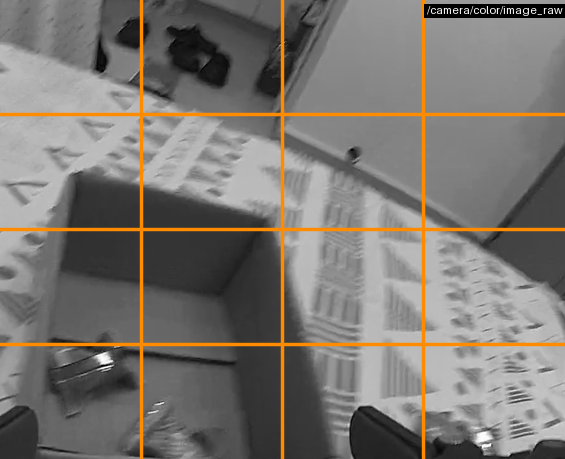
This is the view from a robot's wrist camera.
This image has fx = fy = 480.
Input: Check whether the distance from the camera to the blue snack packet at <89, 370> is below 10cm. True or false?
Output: False.
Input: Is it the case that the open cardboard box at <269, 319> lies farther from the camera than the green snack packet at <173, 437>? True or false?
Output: True.
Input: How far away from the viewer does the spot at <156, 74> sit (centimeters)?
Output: 172.3
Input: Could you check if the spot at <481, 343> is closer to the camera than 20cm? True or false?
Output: False.
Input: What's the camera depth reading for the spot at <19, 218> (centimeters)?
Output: 37.7
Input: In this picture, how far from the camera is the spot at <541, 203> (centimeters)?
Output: 158.0
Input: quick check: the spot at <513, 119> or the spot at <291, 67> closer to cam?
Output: spot at <513, 119>
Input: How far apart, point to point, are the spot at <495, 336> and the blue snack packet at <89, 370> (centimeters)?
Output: 50.6
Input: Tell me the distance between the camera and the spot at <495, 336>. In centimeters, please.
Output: 57.1
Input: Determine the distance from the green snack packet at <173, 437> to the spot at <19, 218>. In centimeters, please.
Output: 24.9
